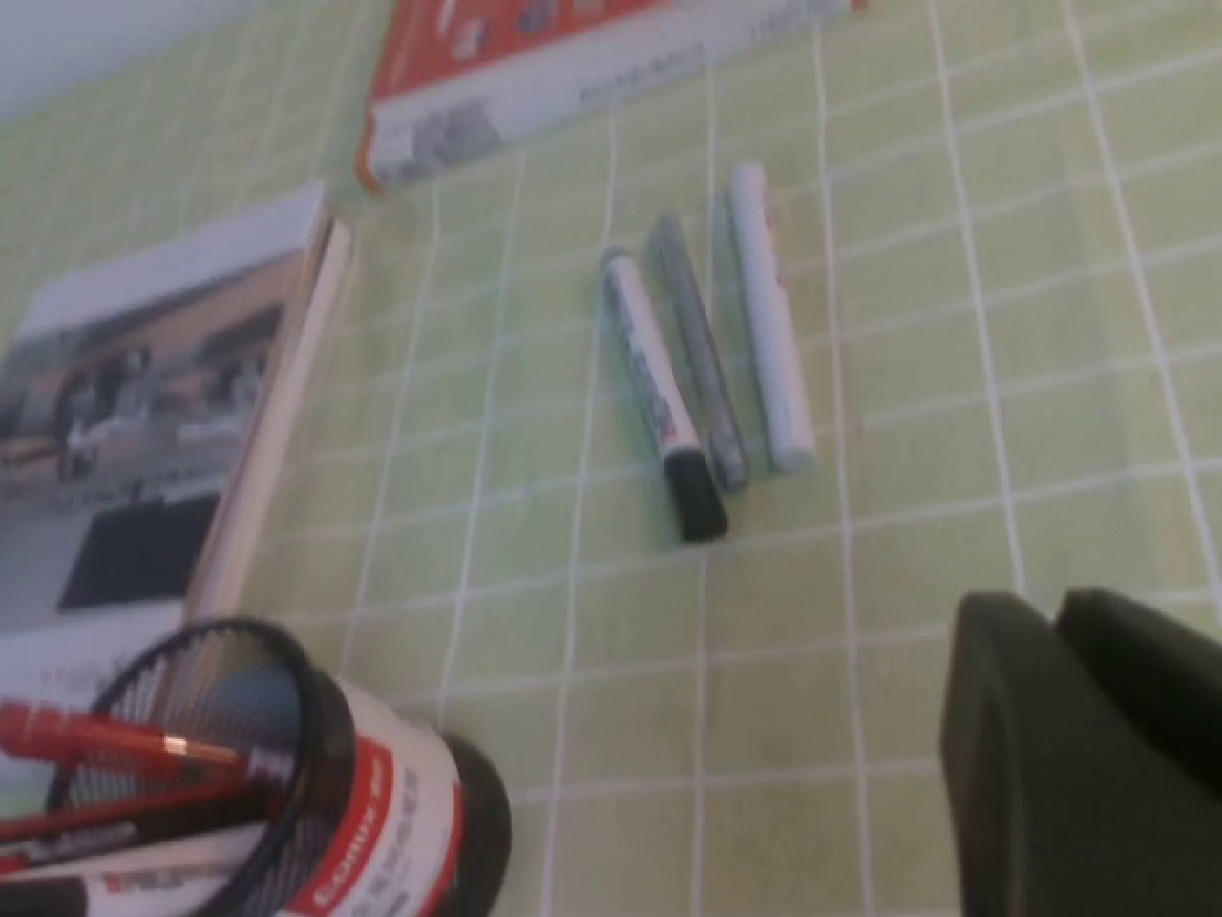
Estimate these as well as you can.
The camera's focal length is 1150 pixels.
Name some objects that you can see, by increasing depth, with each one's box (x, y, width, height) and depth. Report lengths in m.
white marker: [0, 823, 267, 73], 0.296 m
red pen: [0, 701, 294, 86], 0.308 m
black mesh pen holder: [46, 619, 309, 298], 0.342 m
white marker: [603, 250, 124, 293], 0.372 m
white marker: [729, 164, 86, 308], 0.373 m
gray pen: [653, 212, 95, 279], 0.386 m
book: [0, 183, 351, 524], 0.534 m
book: [357, 0, 508, 191], 0.561 m

